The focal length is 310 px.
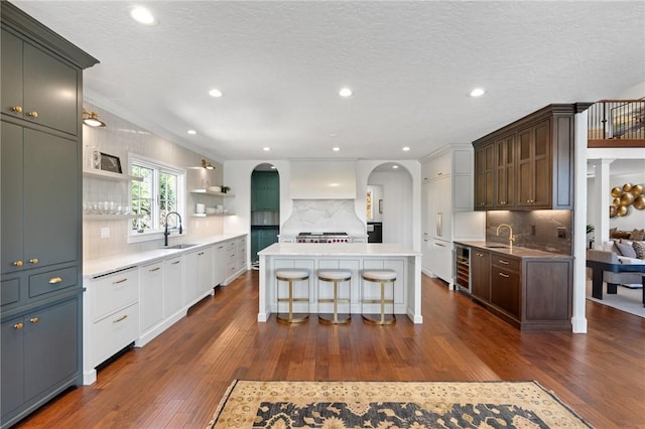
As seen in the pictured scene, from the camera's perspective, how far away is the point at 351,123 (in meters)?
4.03

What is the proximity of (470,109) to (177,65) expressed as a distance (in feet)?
9.86

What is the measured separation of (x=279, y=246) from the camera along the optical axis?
4.31 metres

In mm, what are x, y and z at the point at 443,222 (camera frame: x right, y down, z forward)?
(2252, 140, 5684)

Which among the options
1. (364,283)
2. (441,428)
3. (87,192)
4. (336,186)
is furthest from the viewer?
(336,186)

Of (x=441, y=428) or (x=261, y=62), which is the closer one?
(x=441, y=428)

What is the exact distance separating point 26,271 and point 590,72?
4.37 m

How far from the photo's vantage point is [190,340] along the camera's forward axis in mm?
3205

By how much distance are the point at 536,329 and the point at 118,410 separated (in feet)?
13.2

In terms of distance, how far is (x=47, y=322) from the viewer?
6.73ft

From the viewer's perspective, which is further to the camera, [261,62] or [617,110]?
[617,110]

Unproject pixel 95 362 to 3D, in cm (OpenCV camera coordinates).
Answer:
(-181, 118, 245)

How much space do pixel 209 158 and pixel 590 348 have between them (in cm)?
632

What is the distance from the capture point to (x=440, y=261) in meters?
5.86

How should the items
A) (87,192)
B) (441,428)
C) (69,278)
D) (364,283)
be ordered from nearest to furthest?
(441,428) → (69,278) → (87,192) → (364,283)

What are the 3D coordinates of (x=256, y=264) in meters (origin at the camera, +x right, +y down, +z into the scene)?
(-1.63, 1.23, 7.55)

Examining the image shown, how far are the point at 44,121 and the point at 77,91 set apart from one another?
0.41 m

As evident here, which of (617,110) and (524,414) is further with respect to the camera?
(617,110)

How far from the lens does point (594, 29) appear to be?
193cm

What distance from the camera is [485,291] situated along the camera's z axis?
14.0 ft

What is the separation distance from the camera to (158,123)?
405 centimetres

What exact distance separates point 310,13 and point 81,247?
92.6 inches

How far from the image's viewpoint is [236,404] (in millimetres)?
2109
